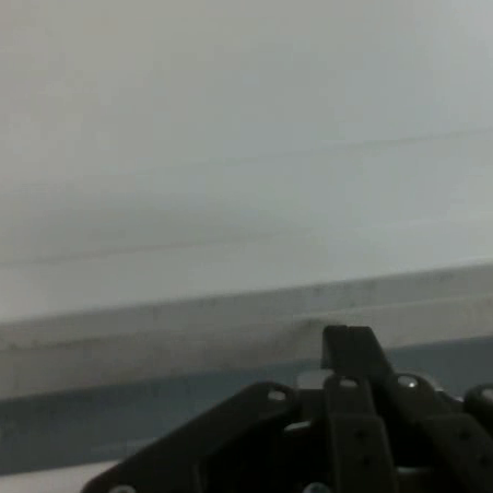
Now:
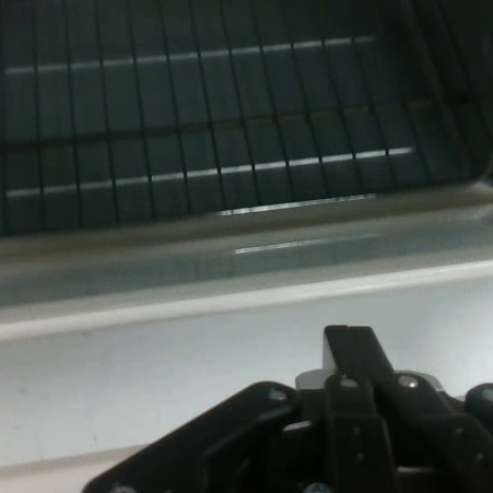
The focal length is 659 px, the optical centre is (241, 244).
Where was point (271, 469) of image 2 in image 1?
moved
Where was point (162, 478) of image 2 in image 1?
on the gripper
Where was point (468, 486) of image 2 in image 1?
on the gripper
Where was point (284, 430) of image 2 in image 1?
moved
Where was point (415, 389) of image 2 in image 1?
on the gripper
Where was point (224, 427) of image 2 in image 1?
on the gripper
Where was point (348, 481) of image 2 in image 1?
on the gripper
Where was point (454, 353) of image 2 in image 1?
out of view
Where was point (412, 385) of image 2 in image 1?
on the gripper
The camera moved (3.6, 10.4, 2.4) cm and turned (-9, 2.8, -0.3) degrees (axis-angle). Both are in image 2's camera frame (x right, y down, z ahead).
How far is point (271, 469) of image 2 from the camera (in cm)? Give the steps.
Same point in image 1: it moved, so can't triangulate
Depth ≈ 12.9 cm
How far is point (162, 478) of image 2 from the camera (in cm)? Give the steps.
Same point in image 1: it moves with the camera, so can't triangulate
Depth ≈ 10.6 cm
